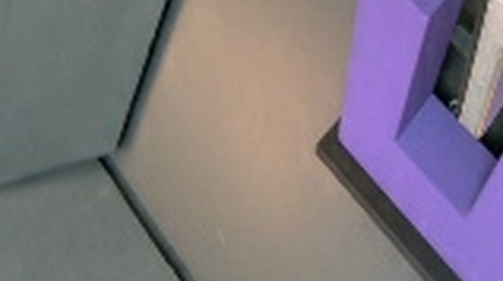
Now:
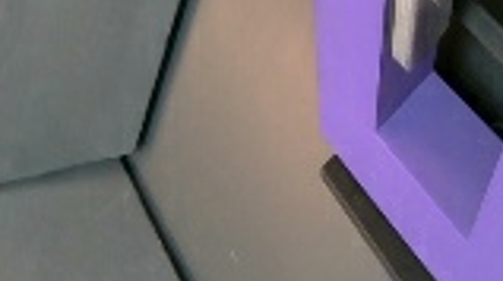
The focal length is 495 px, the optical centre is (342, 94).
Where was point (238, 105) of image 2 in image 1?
[224, 101]
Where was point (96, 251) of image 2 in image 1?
[82, 245]
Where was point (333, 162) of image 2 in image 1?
[331, 143]
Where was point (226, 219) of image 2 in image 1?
[213, 203]
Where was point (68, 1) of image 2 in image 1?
[54, 12]
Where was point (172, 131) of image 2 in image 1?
[154, 128]
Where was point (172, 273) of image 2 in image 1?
[159, 258]
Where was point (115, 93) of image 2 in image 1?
[98, 96]
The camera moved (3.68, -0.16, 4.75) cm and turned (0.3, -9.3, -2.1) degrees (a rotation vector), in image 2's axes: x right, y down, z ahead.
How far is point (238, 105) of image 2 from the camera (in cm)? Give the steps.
In image 1: (224, 101)
Lens distortion: small
Without the rotation = (224, 101) rotated by (-0.3, 9.3, 2.1) degrees = (306, 101)
Shift in x = 306 − 238 = 68 px
Pixels from centre = 306 − 342 = -36 px
Depth = (focal length × move right − pixels from centre × move ahead) ÷ shift = (495 × 3.68 − (-36) × 4.75) ÷ 68 = (1821.6 − (-171)) ÷ 68 = 1992.6 ÷ 68 = 29.3 cm
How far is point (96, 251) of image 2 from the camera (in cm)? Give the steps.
In image 1: (82, 245)
Lens distortion: small, but non-square pixels can throw off triangulation
Depth ≈ 33.9 cm
